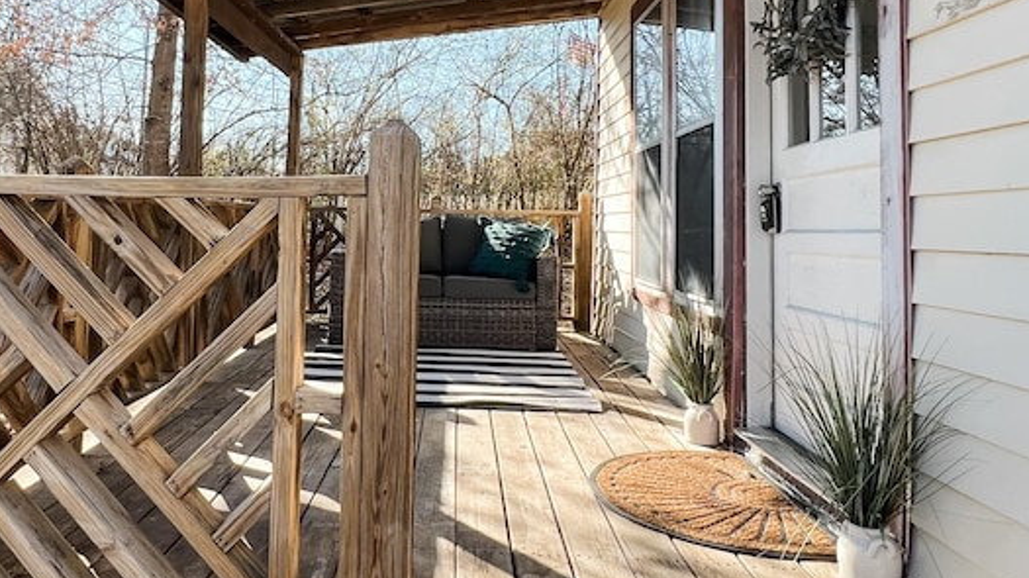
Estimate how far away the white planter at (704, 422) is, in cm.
299.6
